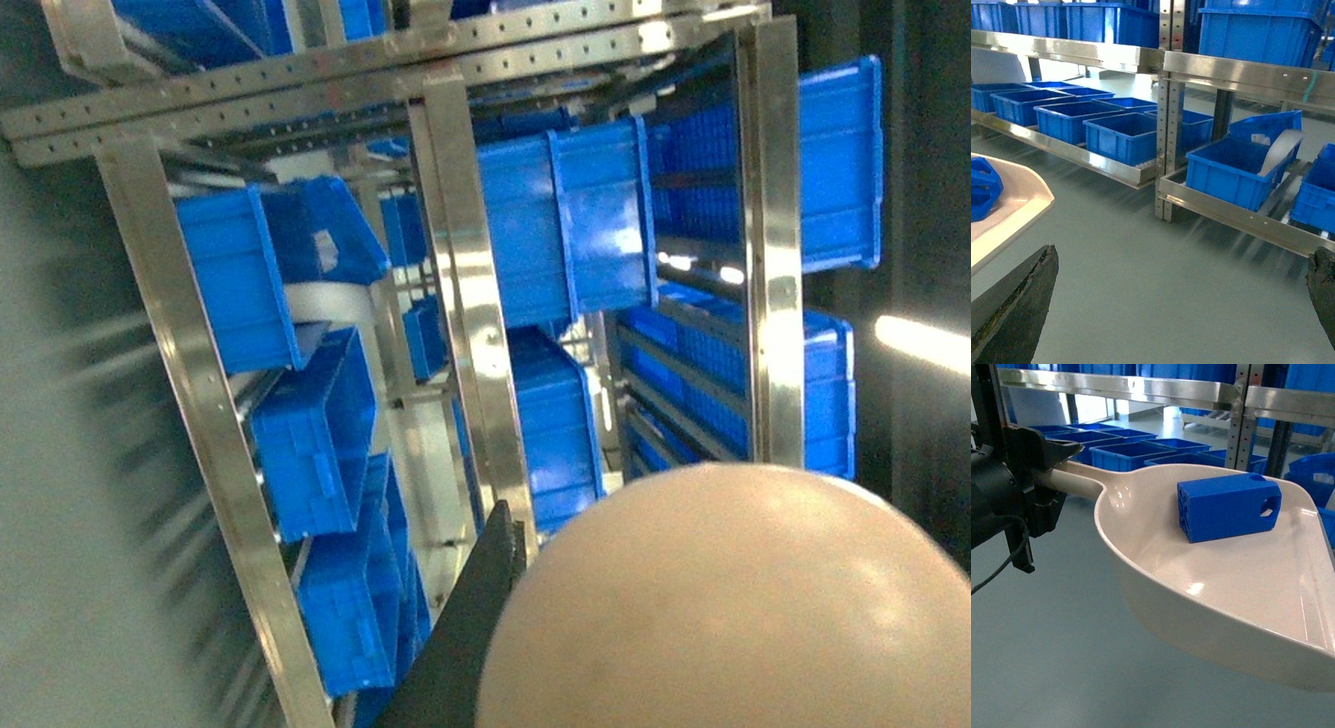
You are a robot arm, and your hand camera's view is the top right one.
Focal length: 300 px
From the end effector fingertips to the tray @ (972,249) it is 0.200m.
